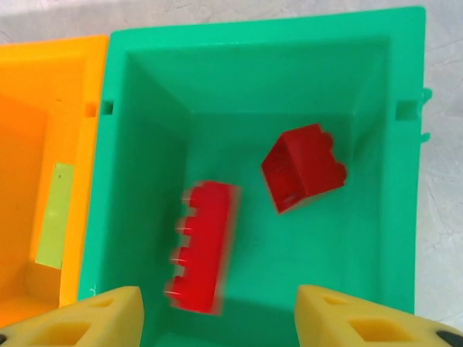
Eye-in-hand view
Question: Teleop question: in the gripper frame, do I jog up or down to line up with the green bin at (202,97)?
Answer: up

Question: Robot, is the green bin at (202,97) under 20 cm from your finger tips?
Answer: yep

